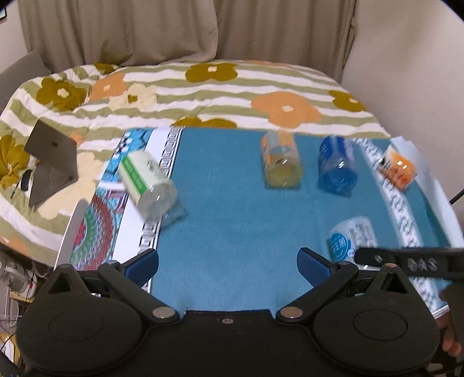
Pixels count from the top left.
<question>Determine whether the green-labelled cup @ (146, 181) is wider than 100mm.</question>
<answer>no</answer>
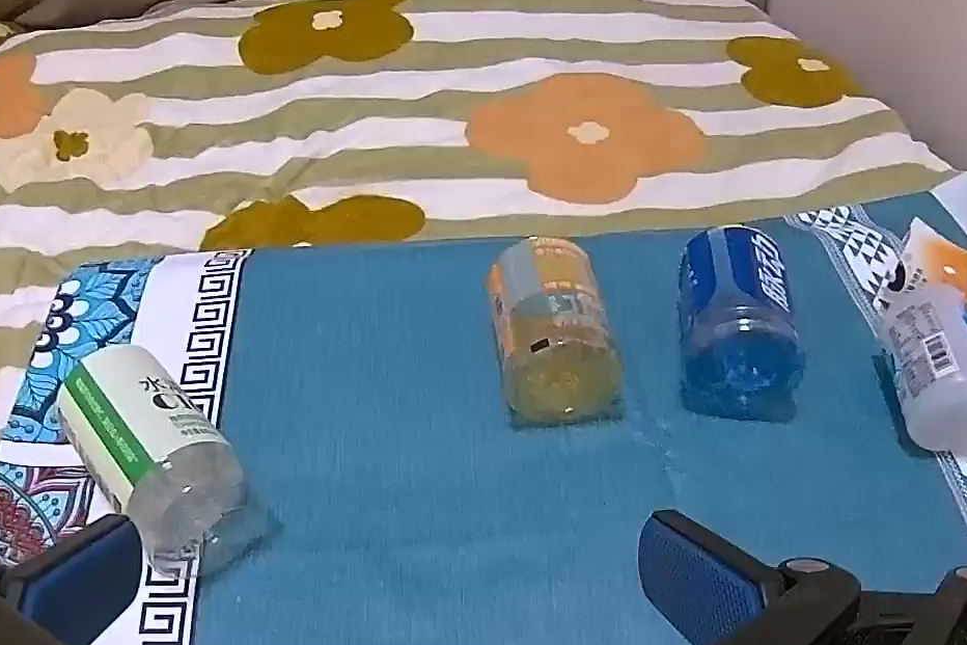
<question>Determine whether the yellow cup @ (556, 331) is wider than 80mm.</question>
<answer>no</answer>
